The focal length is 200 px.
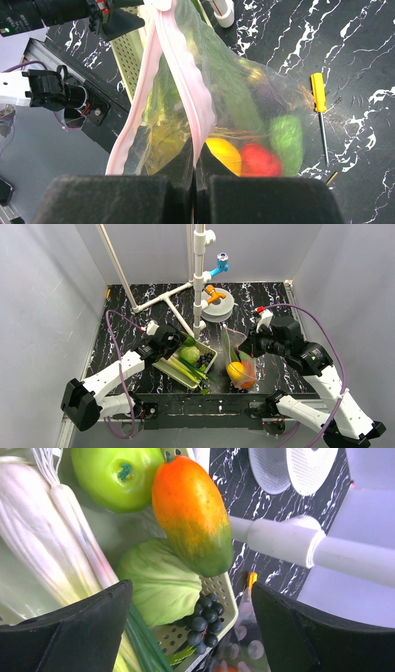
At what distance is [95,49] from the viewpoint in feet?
1.863

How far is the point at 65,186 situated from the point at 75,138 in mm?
639

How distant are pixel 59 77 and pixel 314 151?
568mm

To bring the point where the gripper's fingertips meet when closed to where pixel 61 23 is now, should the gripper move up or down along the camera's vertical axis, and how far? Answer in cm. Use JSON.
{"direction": "up", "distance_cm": 14.3}

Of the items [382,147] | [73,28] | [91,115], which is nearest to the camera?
[382,147]

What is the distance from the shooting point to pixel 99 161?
1.765ft

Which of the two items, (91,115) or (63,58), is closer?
(91,115)

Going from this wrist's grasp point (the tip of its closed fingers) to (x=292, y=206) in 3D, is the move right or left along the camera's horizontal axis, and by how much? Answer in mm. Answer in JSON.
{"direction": "right", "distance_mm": 23}

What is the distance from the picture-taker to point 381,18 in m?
0.333

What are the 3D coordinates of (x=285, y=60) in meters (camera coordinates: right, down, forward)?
(0.167, -0.103, 0.384)

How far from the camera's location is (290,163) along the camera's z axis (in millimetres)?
361

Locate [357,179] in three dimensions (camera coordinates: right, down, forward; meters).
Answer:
(0.266, 0.109, 0.333)

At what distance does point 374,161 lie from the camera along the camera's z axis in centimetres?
32.6

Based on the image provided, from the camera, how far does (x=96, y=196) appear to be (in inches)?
1.28

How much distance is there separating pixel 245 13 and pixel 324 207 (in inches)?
17.79

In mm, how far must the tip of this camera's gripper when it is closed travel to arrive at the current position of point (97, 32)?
262

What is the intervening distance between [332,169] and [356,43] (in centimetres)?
22.0

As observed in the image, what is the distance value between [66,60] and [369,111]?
75.6 centimetres

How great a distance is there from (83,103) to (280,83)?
1.600ft

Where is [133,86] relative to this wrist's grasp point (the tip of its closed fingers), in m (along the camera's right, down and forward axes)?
(-0.127, -0.075, 0.277)

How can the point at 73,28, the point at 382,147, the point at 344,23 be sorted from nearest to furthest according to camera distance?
the point at 382,147 < the point at 344,23 < the point at 73,28

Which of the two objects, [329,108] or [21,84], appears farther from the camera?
[21,84]

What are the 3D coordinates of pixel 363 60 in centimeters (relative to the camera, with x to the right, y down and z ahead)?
(28.1, -9.0, 33.9)

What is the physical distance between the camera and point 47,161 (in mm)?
615

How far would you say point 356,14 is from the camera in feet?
1.137

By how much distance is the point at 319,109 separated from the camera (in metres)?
0.348
